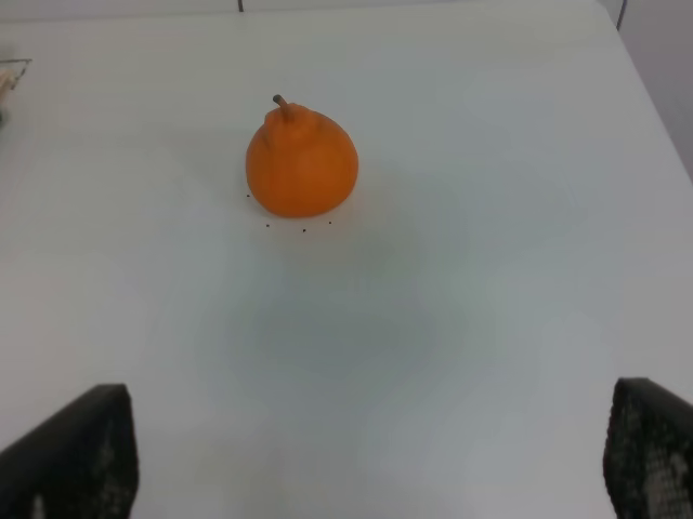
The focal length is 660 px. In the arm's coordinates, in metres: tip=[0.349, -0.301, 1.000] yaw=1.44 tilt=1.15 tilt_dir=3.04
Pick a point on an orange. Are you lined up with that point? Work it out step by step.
Orange: at (302, 165)
Going straight down, the gripper lands: below the image
Gap right in the image: about -0.034 m
Gap up in the image: about 0.306 m
Image right, in the arm's axes = (cos(yaw), sin(yaw)) = (cos(1.44), sin(1.44)) = (0.130, 0.991)
Image up, in the arm's axes = (-sin(yaw), cos(yaw)) = (-0.991, 0.130)
Move = gap right * image right + gap up * image up = -0.034 * (0.130, 0.991) + 0.306 * (-0.991, 0.130) = (-0.308, 0.006) m
New position = tip + move = (0.349, -0.301) + (-0.308, 0.006) = (0.041, -0.295) m
Length of the move = sqrt((-0.308)^2 + 0.006^2) = 0.308 m
Lined up (within 0.02 m)? 0.308 >= 0.02, so no
